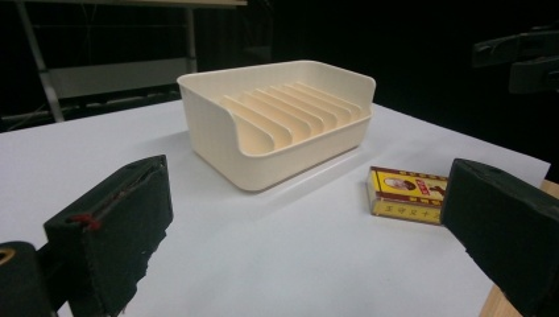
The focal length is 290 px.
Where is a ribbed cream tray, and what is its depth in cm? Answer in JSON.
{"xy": [278, 115], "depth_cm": 34.1}
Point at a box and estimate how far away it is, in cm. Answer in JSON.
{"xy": [406, 193], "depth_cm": 28.4}
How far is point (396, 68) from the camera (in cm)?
112.0
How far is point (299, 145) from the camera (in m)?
0.303
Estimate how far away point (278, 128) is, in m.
0.304
